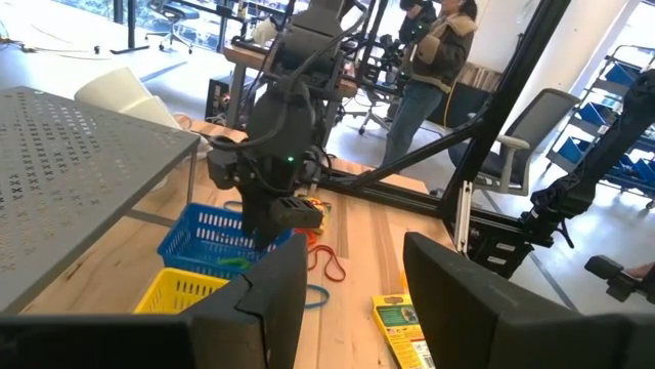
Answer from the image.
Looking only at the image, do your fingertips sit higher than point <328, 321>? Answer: yes
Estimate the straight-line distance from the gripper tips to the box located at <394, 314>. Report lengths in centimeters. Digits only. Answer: 39.0
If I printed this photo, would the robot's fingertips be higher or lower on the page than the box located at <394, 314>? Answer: higher
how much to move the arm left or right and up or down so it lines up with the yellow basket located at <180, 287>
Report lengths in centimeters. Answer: 17.4 left, 17.1 down
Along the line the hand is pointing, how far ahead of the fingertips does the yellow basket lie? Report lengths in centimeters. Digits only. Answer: 20.6
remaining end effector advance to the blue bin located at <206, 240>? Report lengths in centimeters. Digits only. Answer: 33.2
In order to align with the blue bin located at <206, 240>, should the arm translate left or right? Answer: left
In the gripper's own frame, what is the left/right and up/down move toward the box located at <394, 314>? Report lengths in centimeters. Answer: 7.9 right, 26.6 down
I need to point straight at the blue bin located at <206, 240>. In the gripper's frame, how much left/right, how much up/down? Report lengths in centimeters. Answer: 19.2 left, 18.2 down
